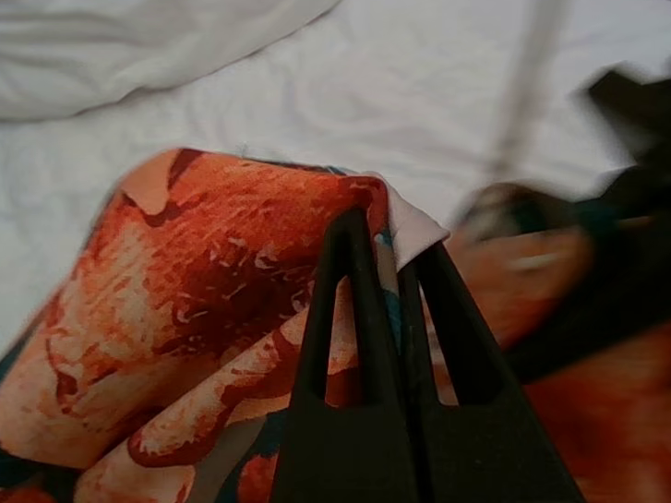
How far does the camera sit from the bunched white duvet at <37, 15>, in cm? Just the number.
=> 80.1
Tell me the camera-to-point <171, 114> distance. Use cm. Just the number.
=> 82.3
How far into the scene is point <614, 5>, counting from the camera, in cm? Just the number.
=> 74.9
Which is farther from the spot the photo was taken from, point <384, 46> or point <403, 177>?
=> point <384, 46>
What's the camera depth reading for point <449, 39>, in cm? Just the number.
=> 78.2
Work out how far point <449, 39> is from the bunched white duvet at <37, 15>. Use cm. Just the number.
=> 54.9
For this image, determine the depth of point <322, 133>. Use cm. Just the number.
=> 72.1
